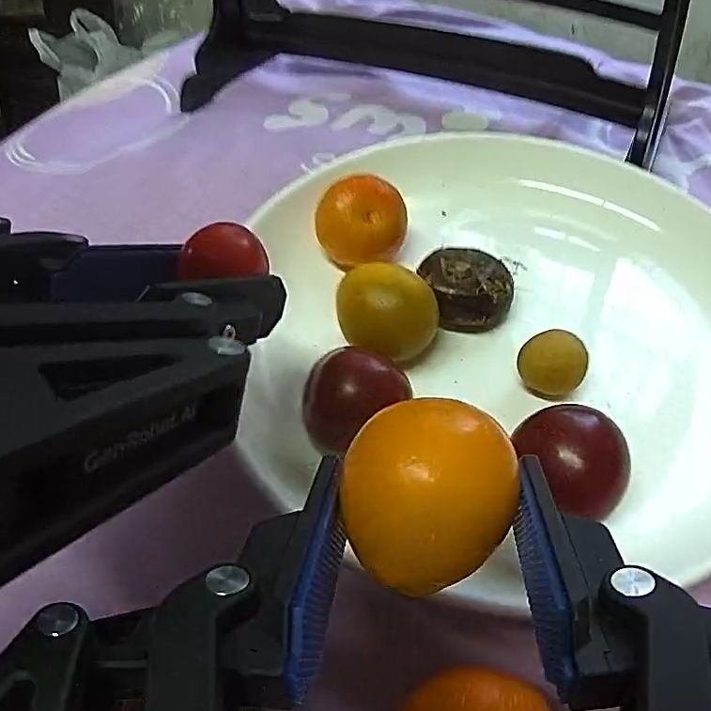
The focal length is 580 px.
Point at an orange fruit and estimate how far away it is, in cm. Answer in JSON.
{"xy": [429, 492], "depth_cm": 9.9}
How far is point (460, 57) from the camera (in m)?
0.377
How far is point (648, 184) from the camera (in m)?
0.294
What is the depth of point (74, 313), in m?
0.086
